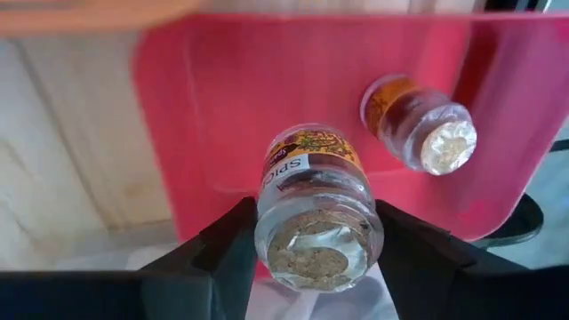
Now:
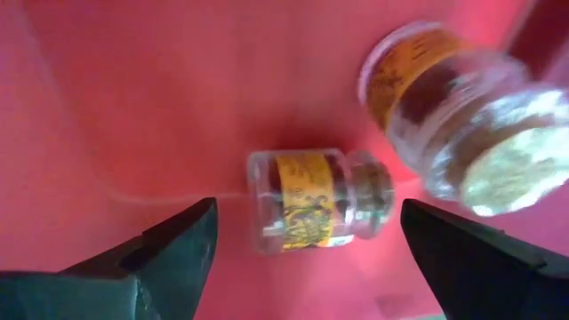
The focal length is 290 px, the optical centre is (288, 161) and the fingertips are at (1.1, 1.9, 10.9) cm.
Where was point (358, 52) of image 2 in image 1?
[359, 88]
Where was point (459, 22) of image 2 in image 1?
[420, 68]
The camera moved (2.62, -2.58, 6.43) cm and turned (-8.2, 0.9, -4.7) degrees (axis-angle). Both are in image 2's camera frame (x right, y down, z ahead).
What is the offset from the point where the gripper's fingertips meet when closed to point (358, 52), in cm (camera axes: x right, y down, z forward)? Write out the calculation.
Same point in image 1: (359, 88)
Lens distortion: small
With the camera's turn undone = (359, 88) rotated by (8.2, -0.9, 4.7) degrees = (365, 49)
Disparity in x = 365 - 358 = 7 px, too small to triangulate
Depth by eye ~ 10.3 cm
Right of the camera = (x - centre x) * depth / focal length = (358 - 288) * 10.3 / 290 = 2.5 cm
Down from the camera = (y - centre y) * depth / focal length = (52 - 161) * 10.3 / 290 = -3.9 cm
Offset = (right, down, depth) - fingertips = (2.5, -3.9, 10.3) - (1.1, 1.9, 10.9) = (1.4, -5.8, -0.6) cm
Would the fingertips close on that exact spot? no
